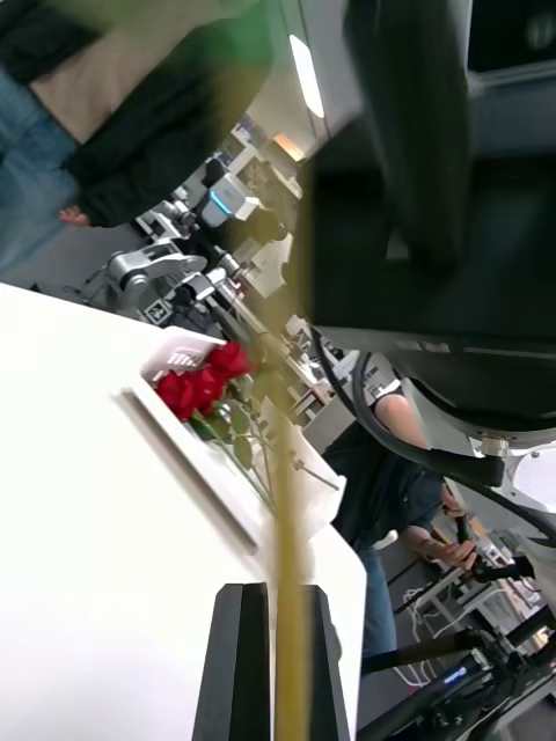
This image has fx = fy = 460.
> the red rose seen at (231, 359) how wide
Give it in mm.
61
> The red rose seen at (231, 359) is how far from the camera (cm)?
82.3
